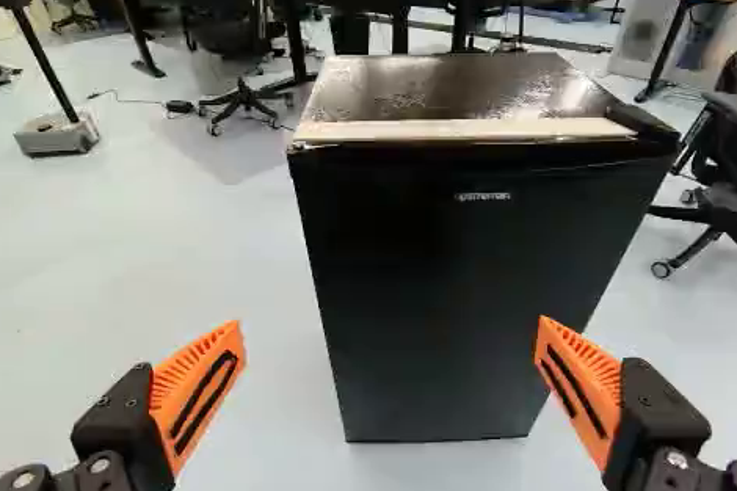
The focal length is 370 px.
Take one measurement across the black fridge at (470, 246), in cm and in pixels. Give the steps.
Physical size ≈ 45.9 cm
Opposite edges: (308, 250), (629, 243)
Apparent size = √((629 − 308)² + (250 − 243)²) = 321 px
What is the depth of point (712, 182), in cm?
129.4
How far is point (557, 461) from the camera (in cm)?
90.5
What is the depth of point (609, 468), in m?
0.121
